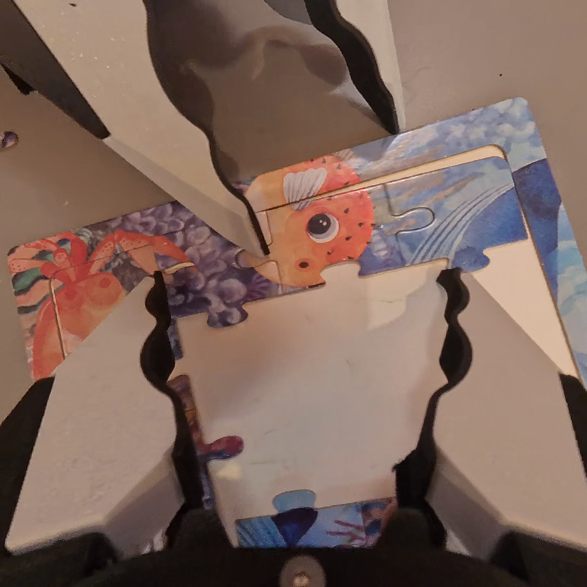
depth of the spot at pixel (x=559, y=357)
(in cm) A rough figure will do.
It's roughly 14 cm from the lens.

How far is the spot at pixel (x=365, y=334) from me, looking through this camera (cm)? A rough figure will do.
15 cm, roughly.

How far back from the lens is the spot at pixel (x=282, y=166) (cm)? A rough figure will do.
About 16 cm.

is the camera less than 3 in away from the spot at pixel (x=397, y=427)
no

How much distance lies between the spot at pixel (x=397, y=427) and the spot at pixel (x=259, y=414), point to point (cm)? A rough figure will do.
About 5 cm apart.

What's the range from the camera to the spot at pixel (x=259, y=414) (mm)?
Looks like 152 mm.

